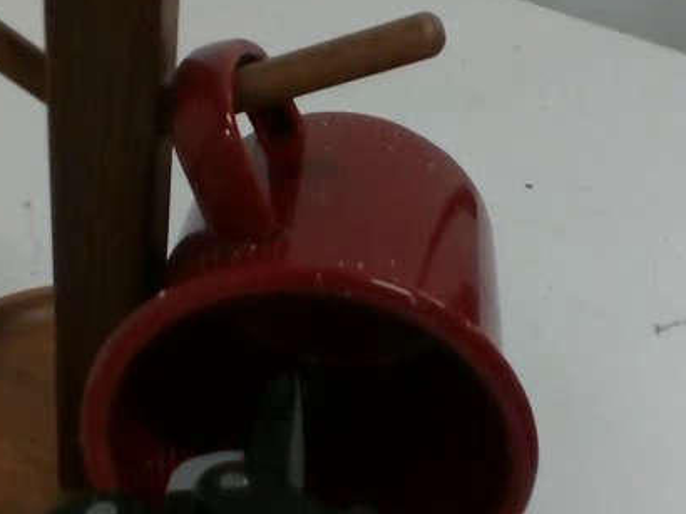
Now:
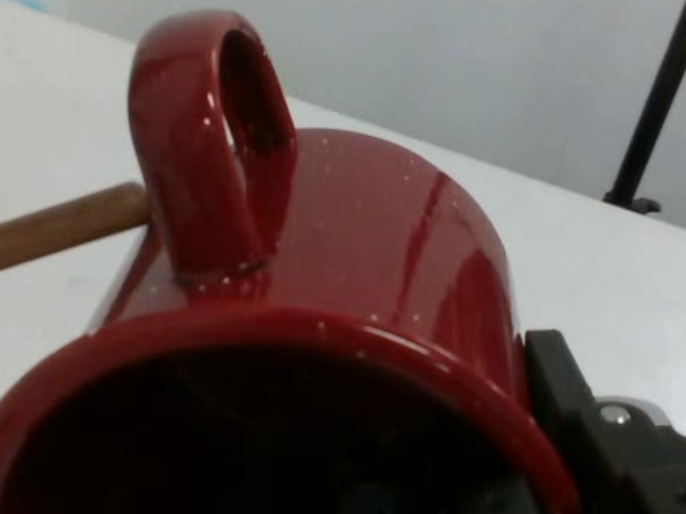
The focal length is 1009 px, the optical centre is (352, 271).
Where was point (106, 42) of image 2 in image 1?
out of view
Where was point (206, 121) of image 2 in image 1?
moved
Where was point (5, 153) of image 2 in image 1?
hidden
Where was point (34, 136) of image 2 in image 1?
[192, 9]
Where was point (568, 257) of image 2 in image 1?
out of view
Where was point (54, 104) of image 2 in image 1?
out of view
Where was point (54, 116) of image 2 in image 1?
out of view
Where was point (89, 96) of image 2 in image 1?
out of view
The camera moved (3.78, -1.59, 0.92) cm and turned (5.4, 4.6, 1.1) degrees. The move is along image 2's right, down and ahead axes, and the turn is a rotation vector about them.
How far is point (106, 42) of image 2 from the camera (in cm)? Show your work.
In image 1: out of view, so can't triangulate
Depth by eye ≈ 67.9 cm
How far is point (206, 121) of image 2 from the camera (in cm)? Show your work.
In image 1: it moved, so can't triangulate
Depth by eye ≈ 12.9 cm
